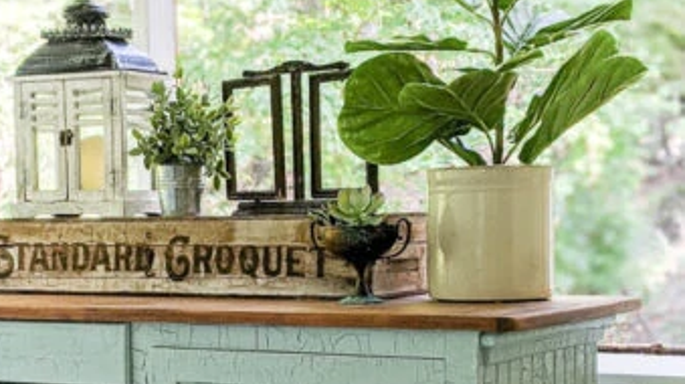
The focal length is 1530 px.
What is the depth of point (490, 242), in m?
3.00
